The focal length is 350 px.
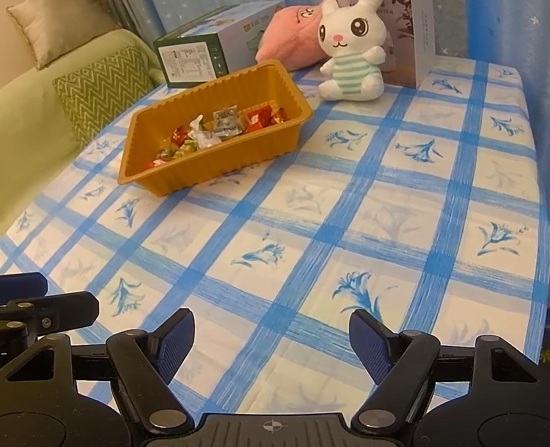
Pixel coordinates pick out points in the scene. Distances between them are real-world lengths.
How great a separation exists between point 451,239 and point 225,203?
27.8 centimetres

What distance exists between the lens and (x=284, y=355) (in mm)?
300

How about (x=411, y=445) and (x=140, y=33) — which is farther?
(x=140, y=33)

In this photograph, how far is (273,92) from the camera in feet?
1.930

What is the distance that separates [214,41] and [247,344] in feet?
1.894

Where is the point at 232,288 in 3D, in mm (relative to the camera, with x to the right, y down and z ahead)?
(-44, 68, 365)

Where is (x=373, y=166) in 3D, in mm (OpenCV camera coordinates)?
(125, -73, 439)

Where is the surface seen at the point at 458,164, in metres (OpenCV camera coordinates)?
(0.233, -0.076, 0.407)

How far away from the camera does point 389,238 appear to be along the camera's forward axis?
0.361 metres

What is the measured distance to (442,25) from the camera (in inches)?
23.98

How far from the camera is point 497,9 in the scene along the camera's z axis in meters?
0.526

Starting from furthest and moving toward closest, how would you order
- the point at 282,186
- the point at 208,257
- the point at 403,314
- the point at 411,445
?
the point at 282,186, the point at 208,257, the point at 403,314, the point at 411,445

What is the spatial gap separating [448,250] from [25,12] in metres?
1.866

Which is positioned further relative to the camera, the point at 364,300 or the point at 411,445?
the point at 364,300

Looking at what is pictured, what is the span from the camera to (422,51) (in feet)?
1.763

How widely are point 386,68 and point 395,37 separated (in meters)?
0.066

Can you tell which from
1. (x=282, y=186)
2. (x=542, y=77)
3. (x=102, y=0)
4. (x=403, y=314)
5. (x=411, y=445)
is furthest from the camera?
(x=102, y=0)

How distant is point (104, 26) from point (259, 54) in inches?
48.05

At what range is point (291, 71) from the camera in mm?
704

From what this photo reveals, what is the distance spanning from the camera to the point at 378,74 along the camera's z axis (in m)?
0.505

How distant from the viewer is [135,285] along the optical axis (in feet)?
1.302

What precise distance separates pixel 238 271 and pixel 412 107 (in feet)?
1.236

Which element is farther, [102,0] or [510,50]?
[102,0]
